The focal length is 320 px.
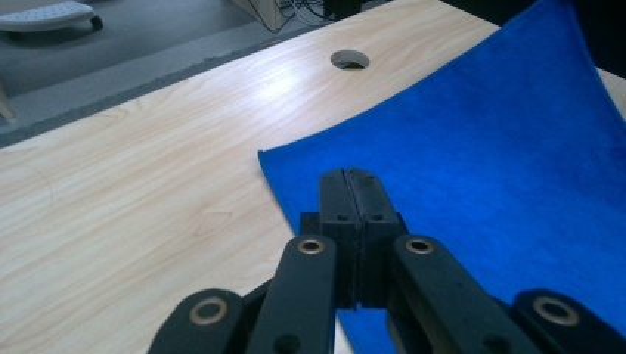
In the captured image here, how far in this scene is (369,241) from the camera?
0.078 m

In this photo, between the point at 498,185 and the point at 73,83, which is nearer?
the point at 498,185

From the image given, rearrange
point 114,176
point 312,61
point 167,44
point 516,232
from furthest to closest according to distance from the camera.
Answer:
point 167,44, point 312,61, point 114,176, point 516,232

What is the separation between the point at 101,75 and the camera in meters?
1.312

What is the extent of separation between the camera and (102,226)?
24.3cm

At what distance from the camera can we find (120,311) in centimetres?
20.5

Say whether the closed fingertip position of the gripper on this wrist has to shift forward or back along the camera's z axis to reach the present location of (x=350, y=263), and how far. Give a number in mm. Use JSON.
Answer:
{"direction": "back", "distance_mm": 34}

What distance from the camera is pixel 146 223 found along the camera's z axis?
24.6cm

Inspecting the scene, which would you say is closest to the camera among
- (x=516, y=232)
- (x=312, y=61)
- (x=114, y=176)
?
(x=516, y=232)

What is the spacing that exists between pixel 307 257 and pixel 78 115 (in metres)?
1.413

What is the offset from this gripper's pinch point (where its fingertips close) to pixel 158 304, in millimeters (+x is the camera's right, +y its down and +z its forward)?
(-111, 76, 95)

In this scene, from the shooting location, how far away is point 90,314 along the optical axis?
0.667 feet

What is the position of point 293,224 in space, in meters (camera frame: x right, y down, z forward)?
(-0.016, 0.037, 0.248)

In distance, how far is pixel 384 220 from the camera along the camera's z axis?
78 millimetres

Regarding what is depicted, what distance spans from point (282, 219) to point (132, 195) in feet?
0.414

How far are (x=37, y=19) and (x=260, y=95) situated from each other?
162.2 cm

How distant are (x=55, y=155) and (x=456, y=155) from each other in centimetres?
36.8

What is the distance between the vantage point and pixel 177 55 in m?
1.431

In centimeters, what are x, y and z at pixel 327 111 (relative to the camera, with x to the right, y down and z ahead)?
(1.4, -6.9, 33.8)

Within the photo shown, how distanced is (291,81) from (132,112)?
6.73 inches

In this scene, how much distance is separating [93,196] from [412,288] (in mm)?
281

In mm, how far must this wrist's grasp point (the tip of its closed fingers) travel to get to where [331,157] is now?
184

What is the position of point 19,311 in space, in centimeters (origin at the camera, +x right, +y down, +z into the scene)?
(-18.7, 8.6, 20.3)

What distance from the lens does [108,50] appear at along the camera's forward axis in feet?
4.683

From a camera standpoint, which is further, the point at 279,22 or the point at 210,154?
the point at 279,22

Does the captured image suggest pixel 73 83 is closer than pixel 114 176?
No

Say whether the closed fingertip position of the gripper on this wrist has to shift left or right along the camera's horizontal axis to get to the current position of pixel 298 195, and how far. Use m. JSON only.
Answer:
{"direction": "left", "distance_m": 0.022}
